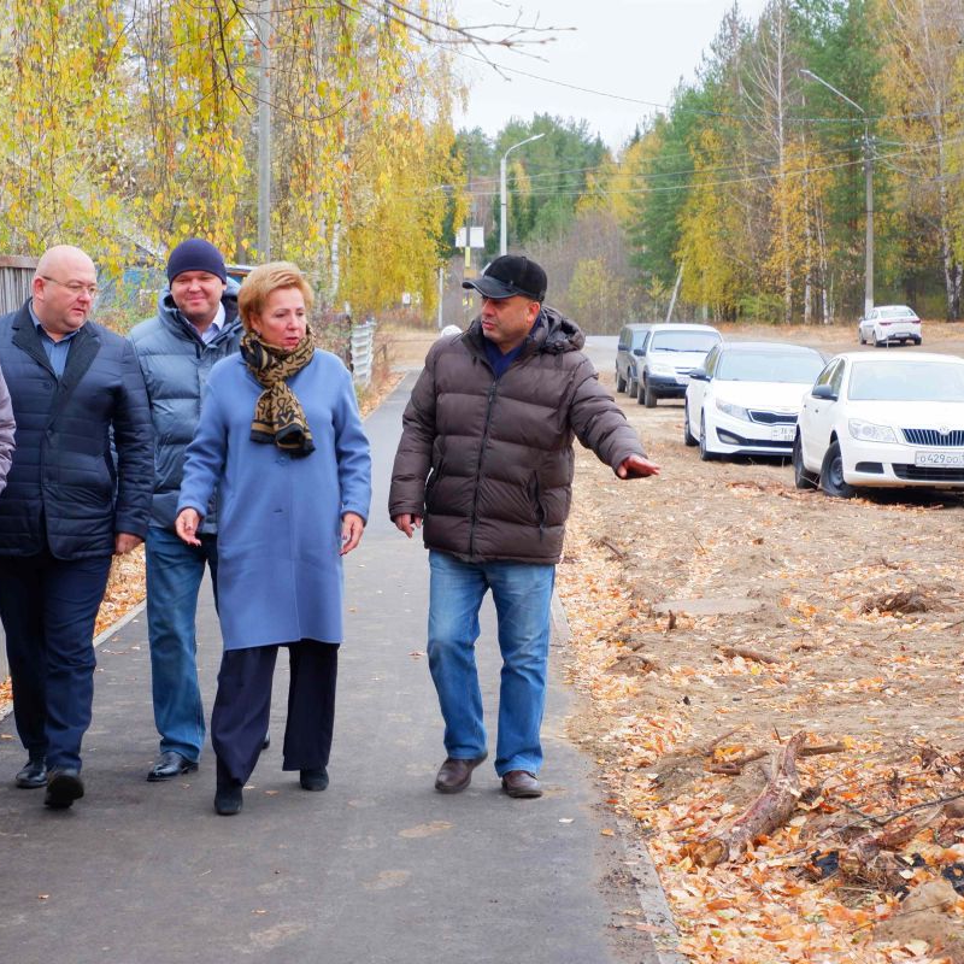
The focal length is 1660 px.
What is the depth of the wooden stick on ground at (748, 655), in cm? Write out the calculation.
Opposite edges: (719, 649), (779, 660)
Actual size ≈ 32.6 cm
Apparent size = √((779 - 719)² + (660 - 649)²) = 61 px
Depth = focal length · actual size / apparent size = 1660 · 32.6 / 61 = 887.1 cm
